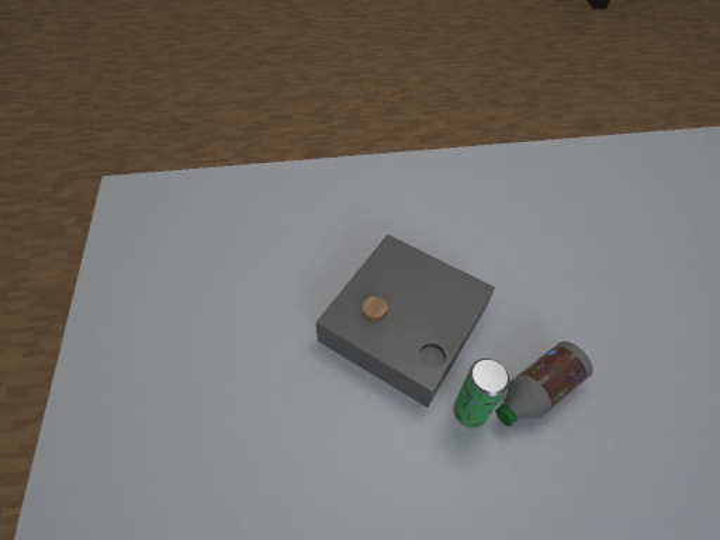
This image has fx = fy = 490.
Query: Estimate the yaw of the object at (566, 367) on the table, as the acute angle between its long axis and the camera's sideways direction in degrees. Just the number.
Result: 36
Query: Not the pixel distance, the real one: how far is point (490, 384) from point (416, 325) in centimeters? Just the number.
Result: 16.6
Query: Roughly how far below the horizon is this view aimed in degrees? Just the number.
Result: 54
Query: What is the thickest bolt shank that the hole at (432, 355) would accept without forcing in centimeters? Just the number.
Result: 4.0
